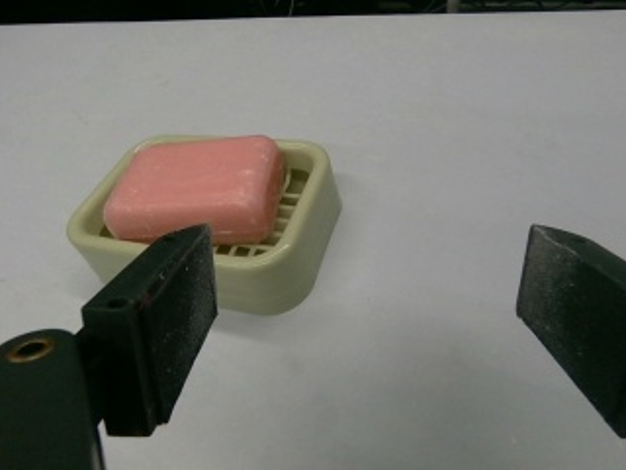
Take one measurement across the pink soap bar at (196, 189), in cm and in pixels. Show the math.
Actual span ≈ 7.7 cm
Endpoints: (114, 189), (280, 189)
Apparent span = 280 - 114 = 166 px
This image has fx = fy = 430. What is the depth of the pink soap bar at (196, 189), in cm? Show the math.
Distance from the camera = focal length · actual span / apparent span = 430 · 7.7 / 166 = 19.9 cm
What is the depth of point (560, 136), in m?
0.241
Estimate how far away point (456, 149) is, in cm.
24.6
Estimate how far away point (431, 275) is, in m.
0.194
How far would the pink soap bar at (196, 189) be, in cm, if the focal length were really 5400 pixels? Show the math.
Distance from the camera = focal length · actual span / apparent span = 5400 · 7.7 / 166 = 250.5 cm
